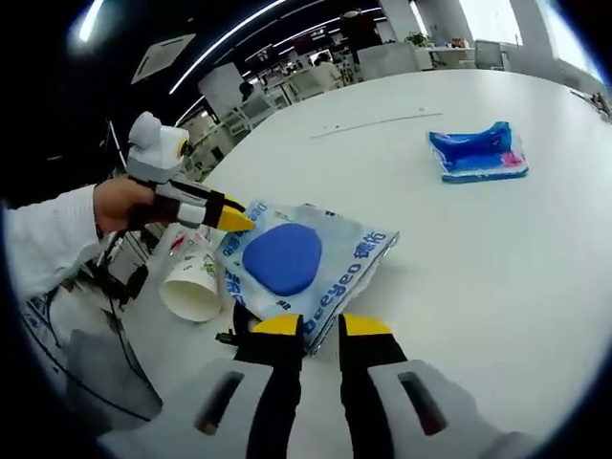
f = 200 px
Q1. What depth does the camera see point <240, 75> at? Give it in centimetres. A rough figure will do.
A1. About 395 cm

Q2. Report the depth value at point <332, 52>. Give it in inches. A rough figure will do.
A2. About 93 in

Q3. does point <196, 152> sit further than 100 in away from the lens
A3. Yes

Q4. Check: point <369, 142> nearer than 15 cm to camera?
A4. No

